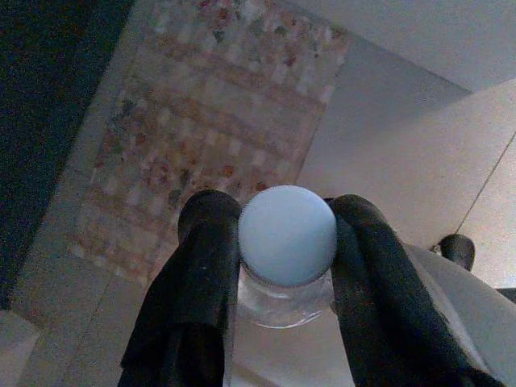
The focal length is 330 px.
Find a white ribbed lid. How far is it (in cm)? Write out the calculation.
Location: (287, 226)
Opposite edges: (287, 185), (287, 285)
Size in pixels = 285 - 185 = 100 px
Actual size: about 2.6 cm
Depth = focal length * actual size / size in pixels = 330 * 2.6 / 100 = 8.6 cm
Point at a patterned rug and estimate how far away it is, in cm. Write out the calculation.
Location: (222, 98)
Opposite edges: (116, 105), (295, 179)
Size in pixels = sqrt((295 - 116)^2 + (179 - 105)^2) = 194 px
Actual size: about 41.3 cm
Depth = focal length * actual size / size in pixels = 330 * 41.3 / 194 = 70.3 cm
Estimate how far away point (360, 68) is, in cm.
66.1
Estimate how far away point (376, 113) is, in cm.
66.5
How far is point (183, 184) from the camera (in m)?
0.706
